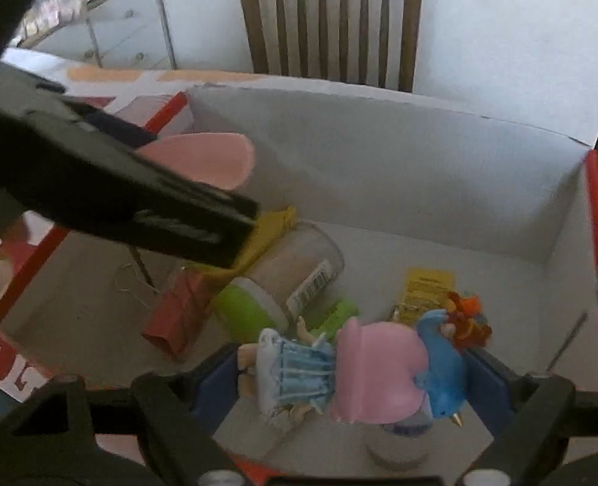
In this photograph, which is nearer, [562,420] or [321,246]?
[562,420]

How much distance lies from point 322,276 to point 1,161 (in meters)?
0.199

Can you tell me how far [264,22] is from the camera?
107.5 centimetres

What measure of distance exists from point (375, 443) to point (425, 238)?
157 millimetres

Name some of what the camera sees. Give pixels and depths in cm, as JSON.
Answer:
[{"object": "doll", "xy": [353, 371], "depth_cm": 12.2}]

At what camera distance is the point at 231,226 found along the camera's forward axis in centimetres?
14.2

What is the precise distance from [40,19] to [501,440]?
3.693ft

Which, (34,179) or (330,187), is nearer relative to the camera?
(34,179)

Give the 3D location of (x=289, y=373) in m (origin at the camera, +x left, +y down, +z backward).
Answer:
(0.003, 0.036, -0.122)

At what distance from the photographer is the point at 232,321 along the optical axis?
0.253 metres

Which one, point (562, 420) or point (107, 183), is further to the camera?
point (107, 183)

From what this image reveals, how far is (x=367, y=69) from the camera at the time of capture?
112.2 centimetres

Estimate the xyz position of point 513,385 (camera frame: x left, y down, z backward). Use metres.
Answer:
(-0.050, 0.034, -0.094)

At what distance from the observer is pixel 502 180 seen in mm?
262

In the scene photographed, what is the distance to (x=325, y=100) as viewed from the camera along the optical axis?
27.4 cm

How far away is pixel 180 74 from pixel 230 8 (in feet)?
2.331

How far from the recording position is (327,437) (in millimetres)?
233

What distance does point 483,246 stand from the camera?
11.95 inches
